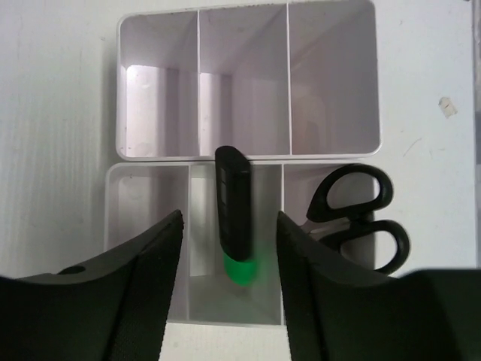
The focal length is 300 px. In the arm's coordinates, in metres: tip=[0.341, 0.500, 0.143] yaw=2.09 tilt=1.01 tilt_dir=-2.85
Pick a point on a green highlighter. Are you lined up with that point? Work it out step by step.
Green highlighter: at (234, 203)
Going straight down, the gripper lands at: (223, 217)
Error right in the picture ≈ 0.005 m
Error up in the picture ≈ 0.007 m
Picture right, in the arm's axes = (cos(yaw), sin(yaw)) = (cos(2.09), sin(2.09)) = (-0.496, 0.868)
Picture up, in the arm's axes = (-sin(yaw), cos(yaw)) = (-0.868, -0.496)
Move = error right × picture right + error up × picture up = 0.005 × (-0.496, 0.868) + 0.007 × (-0.868, -0.496) = (-0.009, 0.001) m
Goal = tip + move = (0.341, 0.500) + (-0.009, 0.001) = (0.332, 0.501) m
Distance to move = √((-0.009)² + 0.001²) = 0.009 m
Lined up (within 0.02 m)? 0.009 < 0.02, so yes
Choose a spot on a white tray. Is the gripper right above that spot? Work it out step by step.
White tray: at (376, 90)
Going straight down, the gripper lands at: (223, 217)
Error right in the picture ≈ 0.084 m
Error up in the picture ≈ 0.074 m
Picture right, in the arm's axes = (cos(yaw), sin(yaw)) = (cos(2.09), sin(2.09)) = (-0.496, 0.868)
Picture up, in the arm's axes = (-sin(yaw), cos(yaw)) = (-0.868, -0.496)
Move = error right × picture right + error up × picture up = 0.084 × (-0.496, 0.868) + 0.074 × (-0.868, -0.496) = (-0.106, 0.036) m
Goal = tip + move = (0.341, 0.500) + (-0.106, 0.036) = (0.235, 0.536) m
Distance to move = √((-0.106)² + 0.036²) = 0.112 m
Lined up (within 0.02 m)? 0.112 ≥ 0.02, so no
